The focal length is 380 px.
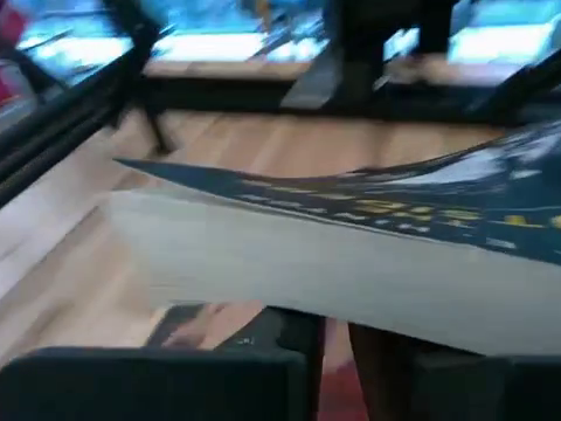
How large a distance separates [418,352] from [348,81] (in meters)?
0.379

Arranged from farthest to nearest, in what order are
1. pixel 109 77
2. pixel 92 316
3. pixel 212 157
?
pixel 212 157 → pixel 109 77 → pixel 92 316

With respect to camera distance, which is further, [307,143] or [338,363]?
[307,143]

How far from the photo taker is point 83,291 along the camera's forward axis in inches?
12.36

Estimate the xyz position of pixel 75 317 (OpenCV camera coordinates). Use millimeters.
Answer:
(-156, 81, 294)

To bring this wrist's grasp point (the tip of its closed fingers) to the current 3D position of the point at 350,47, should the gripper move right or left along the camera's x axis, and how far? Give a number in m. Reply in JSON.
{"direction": "right", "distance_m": 0.051}

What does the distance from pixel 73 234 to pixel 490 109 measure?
42.9 centimetres

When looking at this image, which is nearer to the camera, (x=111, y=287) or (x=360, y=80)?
(x=111, y=287)

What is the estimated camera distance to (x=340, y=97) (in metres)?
0.418

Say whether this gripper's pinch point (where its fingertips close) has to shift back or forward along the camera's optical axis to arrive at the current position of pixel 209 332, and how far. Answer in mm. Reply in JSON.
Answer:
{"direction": "forward", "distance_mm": 152}

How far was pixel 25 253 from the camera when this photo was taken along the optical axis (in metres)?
0.363

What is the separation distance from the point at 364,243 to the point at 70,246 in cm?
35.8

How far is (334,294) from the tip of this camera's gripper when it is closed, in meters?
0.036

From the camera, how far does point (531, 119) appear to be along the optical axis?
14.40 inches

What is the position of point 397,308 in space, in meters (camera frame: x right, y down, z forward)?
(0.021, 0.017, 0.066)

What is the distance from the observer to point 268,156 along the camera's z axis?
414mm

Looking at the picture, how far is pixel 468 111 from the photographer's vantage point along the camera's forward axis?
381mm

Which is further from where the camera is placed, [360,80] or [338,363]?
[360,80]

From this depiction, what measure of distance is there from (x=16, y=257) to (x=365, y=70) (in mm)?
379

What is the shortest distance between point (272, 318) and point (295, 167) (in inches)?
12.81

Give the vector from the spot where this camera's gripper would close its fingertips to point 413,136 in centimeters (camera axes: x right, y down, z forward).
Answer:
(12.4, -9.9, 28.5)

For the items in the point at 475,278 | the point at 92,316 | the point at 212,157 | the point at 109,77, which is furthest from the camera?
the point at 212,157

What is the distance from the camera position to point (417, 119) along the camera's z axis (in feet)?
1.325

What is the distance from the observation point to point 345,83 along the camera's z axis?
40.3cm

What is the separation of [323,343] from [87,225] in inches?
14.66

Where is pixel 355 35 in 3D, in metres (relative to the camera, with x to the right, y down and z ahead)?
(0.070, -0.162, 0.347)

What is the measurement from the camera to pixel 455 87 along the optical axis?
16.00 inches
